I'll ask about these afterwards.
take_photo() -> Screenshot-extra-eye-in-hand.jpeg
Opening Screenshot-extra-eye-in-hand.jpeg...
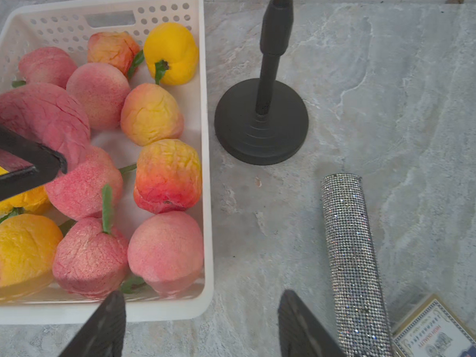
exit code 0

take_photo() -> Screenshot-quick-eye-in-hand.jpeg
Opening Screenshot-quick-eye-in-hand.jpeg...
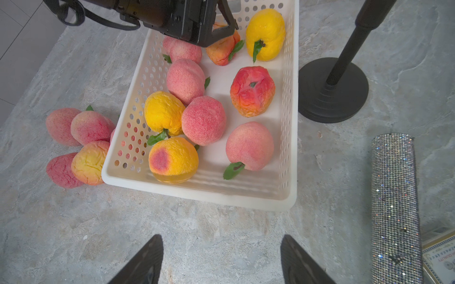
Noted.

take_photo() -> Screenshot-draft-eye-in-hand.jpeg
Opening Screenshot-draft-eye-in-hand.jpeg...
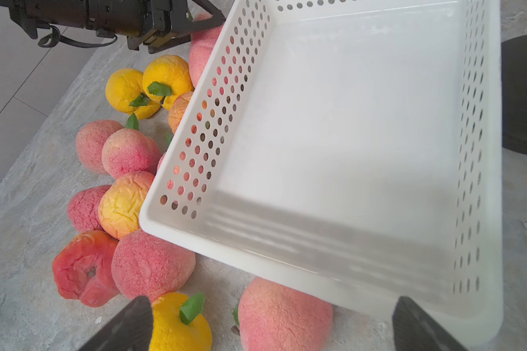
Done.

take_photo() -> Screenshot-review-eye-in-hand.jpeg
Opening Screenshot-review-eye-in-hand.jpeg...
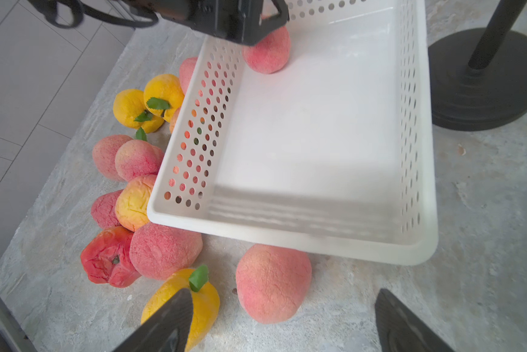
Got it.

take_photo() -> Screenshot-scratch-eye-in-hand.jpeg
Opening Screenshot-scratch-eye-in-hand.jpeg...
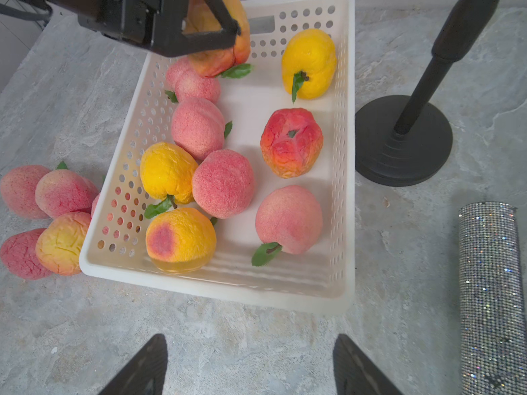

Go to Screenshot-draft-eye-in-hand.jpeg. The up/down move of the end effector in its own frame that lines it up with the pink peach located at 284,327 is 0.089 m down.
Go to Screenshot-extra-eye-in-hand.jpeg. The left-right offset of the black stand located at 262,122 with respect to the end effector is 0.071 m right.
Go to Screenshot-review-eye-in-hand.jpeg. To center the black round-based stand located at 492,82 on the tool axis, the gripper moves 0.203 m right and 0.078 m up.
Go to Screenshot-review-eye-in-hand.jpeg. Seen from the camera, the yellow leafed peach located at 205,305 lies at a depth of 0.210 m.
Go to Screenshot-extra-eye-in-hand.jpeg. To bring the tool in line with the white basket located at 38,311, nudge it left.
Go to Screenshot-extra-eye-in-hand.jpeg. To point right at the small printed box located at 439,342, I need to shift 0.191 m right and 0.136 m down.
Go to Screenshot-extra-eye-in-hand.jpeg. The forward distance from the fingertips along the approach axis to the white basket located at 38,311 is 0.058 m.
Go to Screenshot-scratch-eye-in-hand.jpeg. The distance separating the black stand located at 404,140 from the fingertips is 0.278 m.
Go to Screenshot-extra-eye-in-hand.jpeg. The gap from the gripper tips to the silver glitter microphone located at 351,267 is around 0.189 m.
